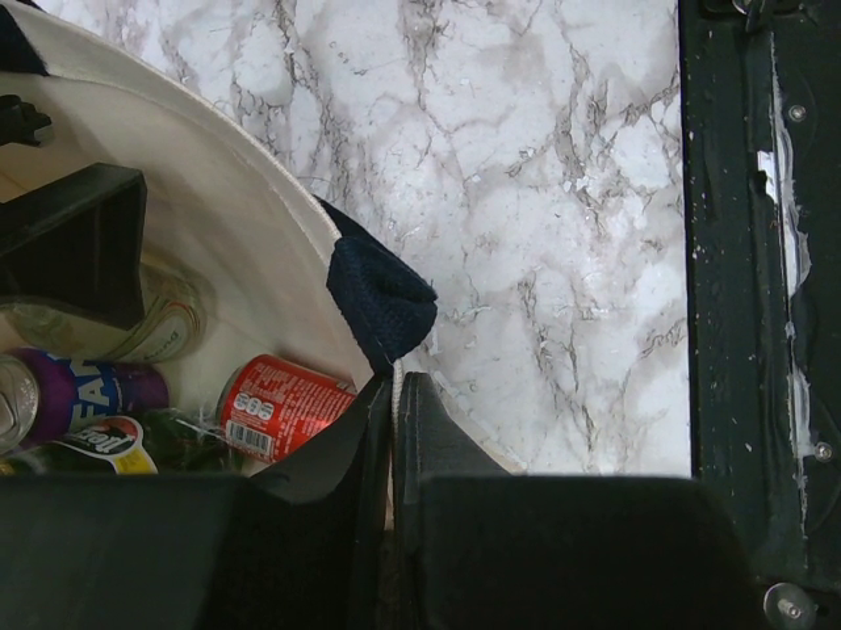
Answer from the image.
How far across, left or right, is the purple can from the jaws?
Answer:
left by 19.1 cm
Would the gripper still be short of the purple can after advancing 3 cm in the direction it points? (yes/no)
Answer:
yes
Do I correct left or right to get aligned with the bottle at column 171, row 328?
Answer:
left
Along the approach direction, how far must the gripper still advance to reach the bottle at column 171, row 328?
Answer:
13.3 cm
